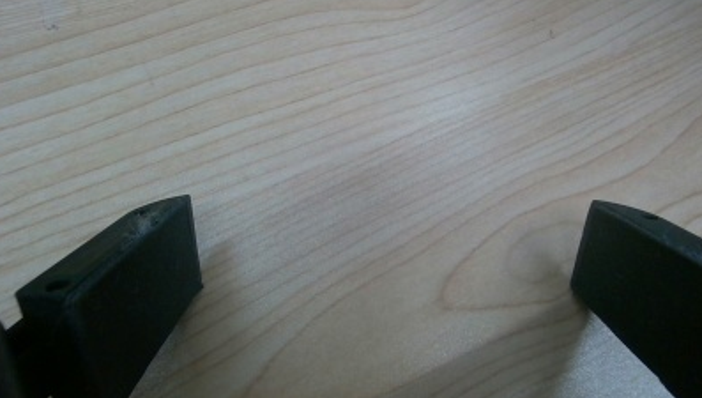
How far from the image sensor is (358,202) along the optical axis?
10.5cm

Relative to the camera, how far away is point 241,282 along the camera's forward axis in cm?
9.6

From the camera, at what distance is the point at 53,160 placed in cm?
11.0

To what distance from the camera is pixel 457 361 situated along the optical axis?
0.088m

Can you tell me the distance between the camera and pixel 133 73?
0.124 meters

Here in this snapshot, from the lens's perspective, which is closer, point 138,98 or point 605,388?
point 605,388

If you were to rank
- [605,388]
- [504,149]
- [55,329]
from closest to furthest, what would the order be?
[55,329] < [605,388] < [504,149]

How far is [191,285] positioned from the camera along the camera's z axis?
8.5cm

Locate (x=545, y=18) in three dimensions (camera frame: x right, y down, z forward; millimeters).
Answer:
(69, -64, 136)

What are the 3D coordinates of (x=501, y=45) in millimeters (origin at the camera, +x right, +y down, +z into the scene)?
(51, -52, 130)

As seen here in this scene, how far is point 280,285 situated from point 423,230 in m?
0.040

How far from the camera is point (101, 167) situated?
10.9 centimetres

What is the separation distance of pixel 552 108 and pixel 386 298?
0.260ft

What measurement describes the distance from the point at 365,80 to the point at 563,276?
0.263ft

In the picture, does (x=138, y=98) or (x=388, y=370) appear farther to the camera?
(x=138, y=98)

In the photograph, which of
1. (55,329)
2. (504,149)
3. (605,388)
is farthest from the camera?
(504,149)

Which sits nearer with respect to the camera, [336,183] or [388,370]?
[388,370]

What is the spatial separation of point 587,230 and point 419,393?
0.050m

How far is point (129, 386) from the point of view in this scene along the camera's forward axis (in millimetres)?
65

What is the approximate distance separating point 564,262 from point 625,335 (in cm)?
2.9

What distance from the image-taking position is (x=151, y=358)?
0.070m

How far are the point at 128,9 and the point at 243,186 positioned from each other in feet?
0.283

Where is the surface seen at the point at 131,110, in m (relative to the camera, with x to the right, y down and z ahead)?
(-0.068, -0.027, 0.118)
